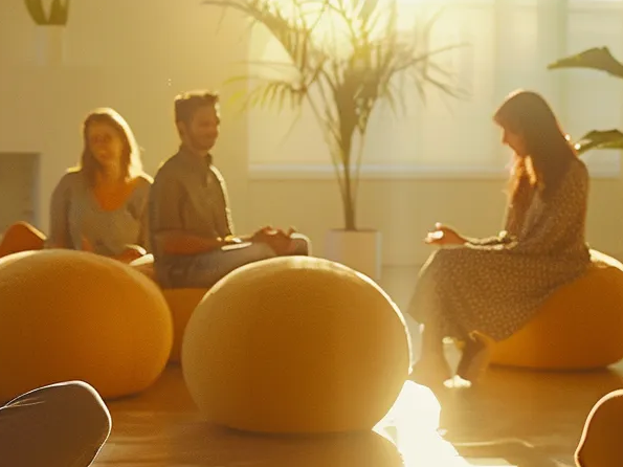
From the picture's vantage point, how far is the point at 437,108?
31.3 feet

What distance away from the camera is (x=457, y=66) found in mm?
9547

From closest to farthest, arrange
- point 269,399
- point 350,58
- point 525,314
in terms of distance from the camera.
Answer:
point 269,399 → point 525,314 → point 350,58

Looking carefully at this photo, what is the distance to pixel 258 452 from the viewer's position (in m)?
3.55

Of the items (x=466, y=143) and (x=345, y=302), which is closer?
(x=345, y=302)

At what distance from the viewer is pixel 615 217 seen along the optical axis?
9979 millimetres

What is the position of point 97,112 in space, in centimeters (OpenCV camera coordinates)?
(-88, -50, 581)

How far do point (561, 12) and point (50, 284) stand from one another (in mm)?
6231

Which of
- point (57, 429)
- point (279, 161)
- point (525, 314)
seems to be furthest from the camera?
point (279, 161)

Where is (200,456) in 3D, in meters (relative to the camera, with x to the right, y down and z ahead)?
(-0.28, 0.55, 3.51)

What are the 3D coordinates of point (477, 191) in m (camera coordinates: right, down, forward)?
(1.13, -0.29, 9.71)

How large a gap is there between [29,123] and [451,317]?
369cm

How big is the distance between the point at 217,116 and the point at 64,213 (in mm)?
1003

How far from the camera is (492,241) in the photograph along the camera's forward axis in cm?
522

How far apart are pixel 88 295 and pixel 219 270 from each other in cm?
108

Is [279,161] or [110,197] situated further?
[279,161]

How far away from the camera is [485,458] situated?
355 cm

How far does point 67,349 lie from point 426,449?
3.78 feet

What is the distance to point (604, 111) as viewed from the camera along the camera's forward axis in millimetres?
9862

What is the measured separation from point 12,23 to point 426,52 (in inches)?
103

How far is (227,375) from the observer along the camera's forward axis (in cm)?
375

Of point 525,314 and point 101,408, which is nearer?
point 101,408

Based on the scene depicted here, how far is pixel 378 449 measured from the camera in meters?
3.62
